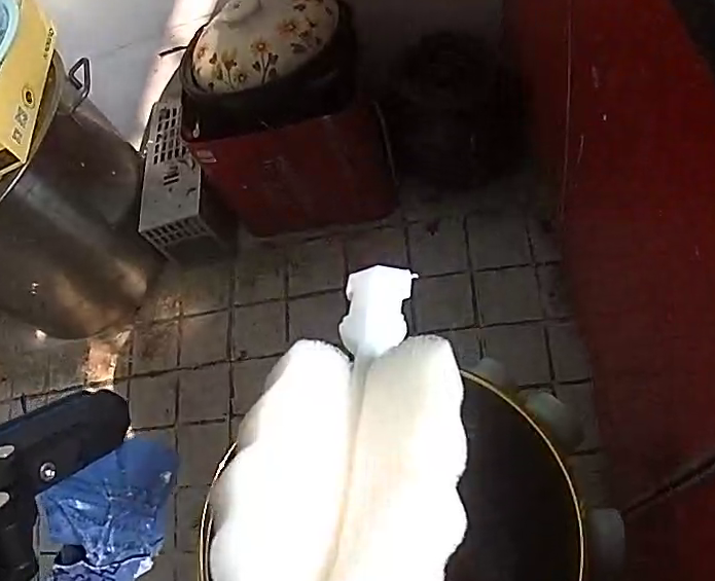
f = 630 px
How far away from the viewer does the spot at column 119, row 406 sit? 18.1 cm
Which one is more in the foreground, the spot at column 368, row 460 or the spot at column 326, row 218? the spot at column 368, row 460
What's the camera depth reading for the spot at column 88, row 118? 91.6 cm
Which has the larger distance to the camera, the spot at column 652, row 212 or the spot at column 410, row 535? the spot at column 652, row 212
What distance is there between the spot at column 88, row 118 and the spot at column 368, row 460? 95.6 cm
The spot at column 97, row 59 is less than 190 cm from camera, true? yes
